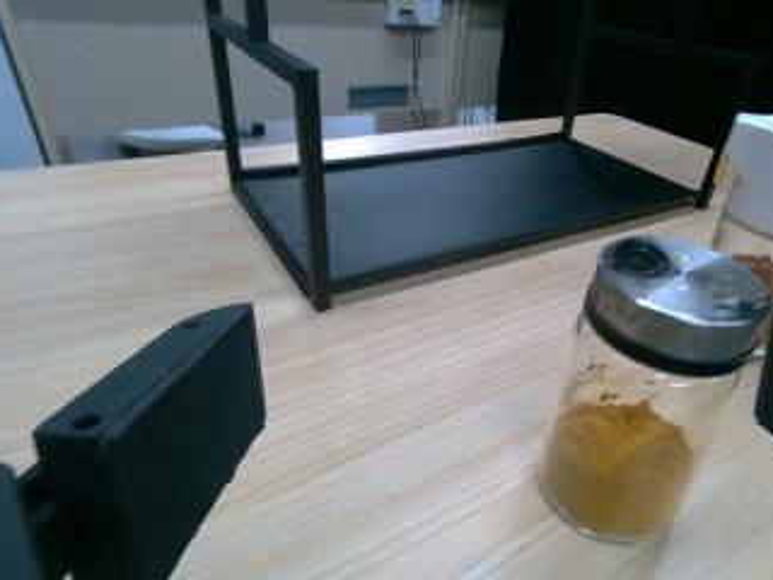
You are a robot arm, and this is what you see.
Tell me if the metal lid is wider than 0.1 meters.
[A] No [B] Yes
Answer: A
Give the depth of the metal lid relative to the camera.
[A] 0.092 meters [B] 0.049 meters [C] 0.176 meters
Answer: C
